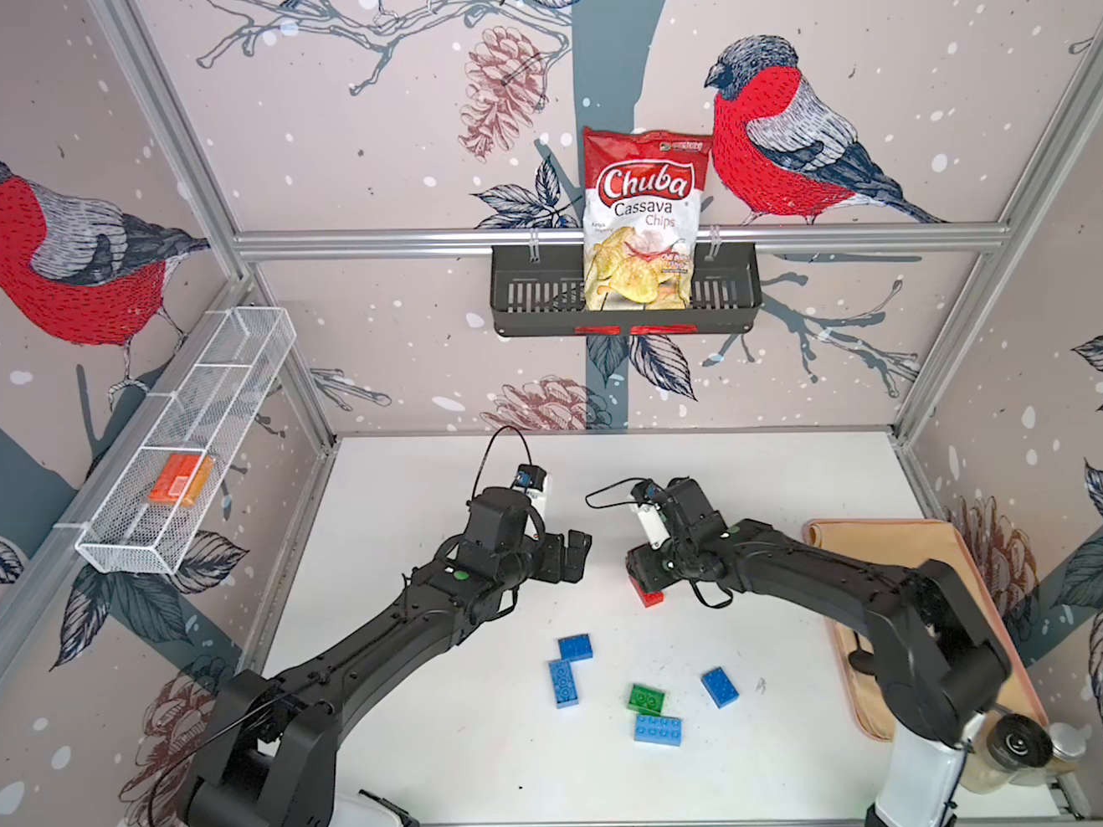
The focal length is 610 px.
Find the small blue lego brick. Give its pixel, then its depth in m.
(577, 648), 0.915 m
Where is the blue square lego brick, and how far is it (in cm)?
(715, 682), 88.5 cm
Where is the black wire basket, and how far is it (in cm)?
(530, 290), 96.3 cm
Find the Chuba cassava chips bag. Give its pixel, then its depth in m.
(642, 187), 0.866 m
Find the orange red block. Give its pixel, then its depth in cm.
(180, 480), 72.4 cm
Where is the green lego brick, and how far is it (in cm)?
(647, 701), 87.5 cm
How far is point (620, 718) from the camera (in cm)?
87.0
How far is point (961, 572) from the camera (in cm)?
100.9
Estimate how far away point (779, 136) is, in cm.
87.1
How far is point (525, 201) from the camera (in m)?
0.943
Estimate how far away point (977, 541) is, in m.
1.064
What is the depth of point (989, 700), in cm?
52.1
